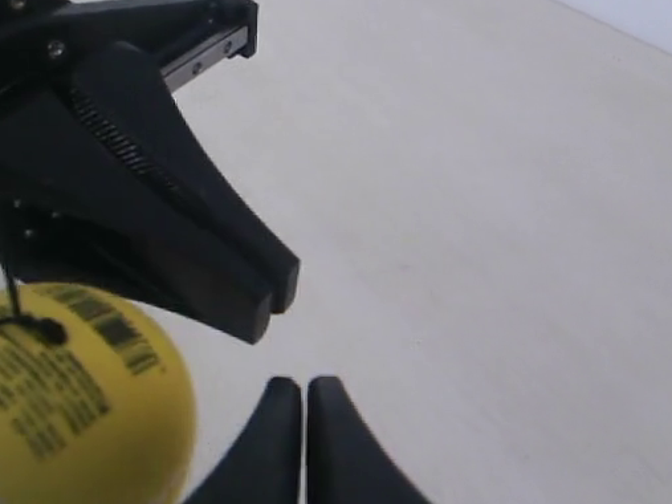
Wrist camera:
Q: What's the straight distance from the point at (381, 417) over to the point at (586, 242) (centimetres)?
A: It comes to 16.7 cm.
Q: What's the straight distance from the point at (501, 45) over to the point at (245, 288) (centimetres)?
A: It comes to 49.3 cm.
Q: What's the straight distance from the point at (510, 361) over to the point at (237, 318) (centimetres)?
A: It comes to 19.9 cm.
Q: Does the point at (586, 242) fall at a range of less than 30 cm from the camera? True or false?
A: False
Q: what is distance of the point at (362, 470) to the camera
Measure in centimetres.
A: The depth is 8.5 cm.
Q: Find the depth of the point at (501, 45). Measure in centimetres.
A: Maybe 56.1 cm.
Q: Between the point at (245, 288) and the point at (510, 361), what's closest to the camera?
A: That's the point at (245, 288).
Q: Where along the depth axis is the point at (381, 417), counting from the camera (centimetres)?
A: Around 28.0 cm.
